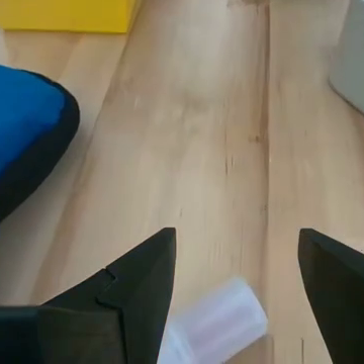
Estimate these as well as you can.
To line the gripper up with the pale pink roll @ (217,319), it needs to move 0.008 m to the left.
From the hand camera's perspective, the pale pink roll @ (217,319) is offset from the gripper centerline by 0.062 m down.
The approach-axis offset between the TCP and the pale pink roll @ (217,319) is 0.031 m.
